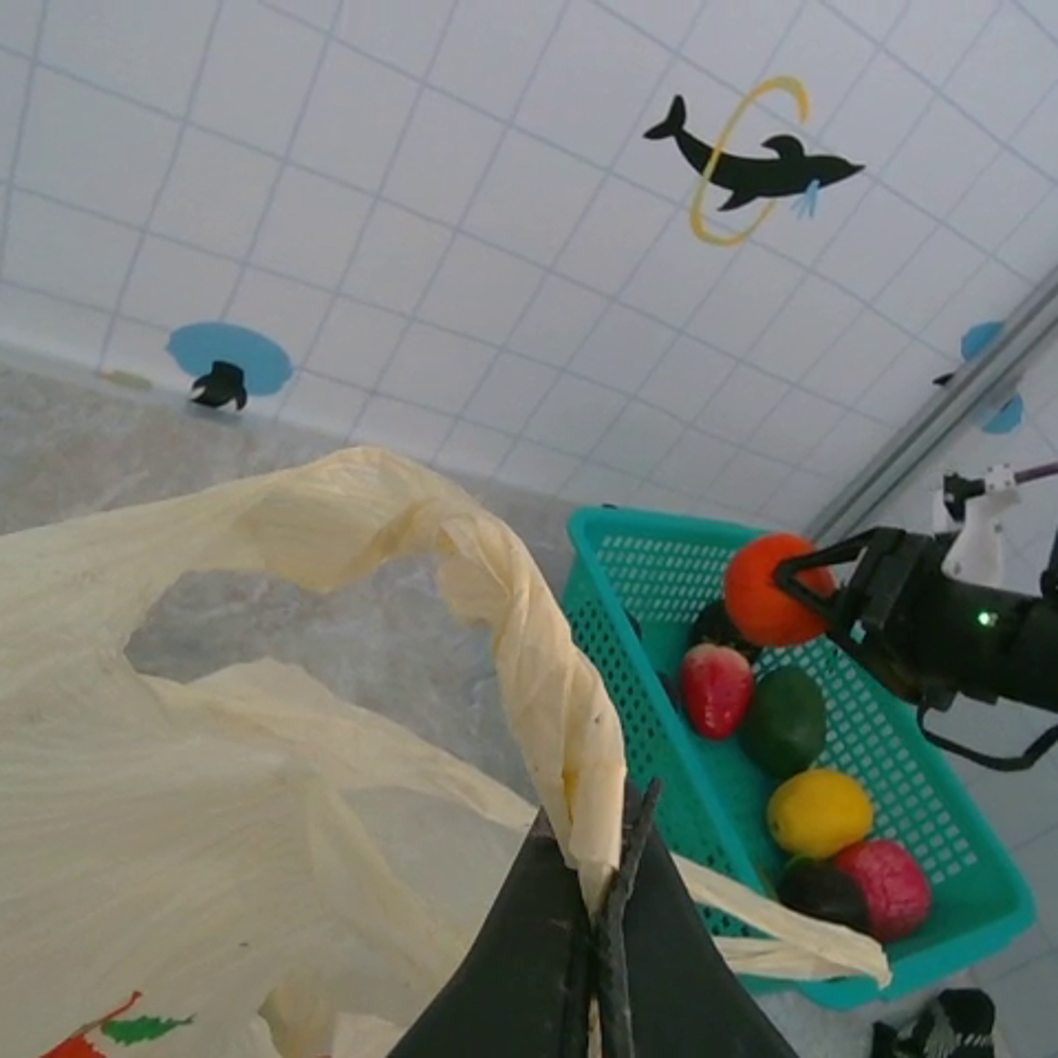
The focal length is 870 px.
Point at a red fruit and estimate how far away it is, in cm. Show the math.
Pixel: (717, 677)
Opposite edges: (717, 646), (717, 739)
Span in the image = 739 - 646 = 93 px
Physical span ≈ 7.0 cm
Depth = focal length · physical span / span in the image = 870 · 7.0 / 93 = 65.5 cm
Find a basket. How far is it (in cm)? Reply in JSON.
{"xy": [653, 567], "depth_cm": 68.9}
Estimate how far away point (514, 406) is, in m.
0.758
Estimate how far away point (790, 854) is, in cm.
61.4
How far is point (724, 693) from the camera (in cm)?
65.3
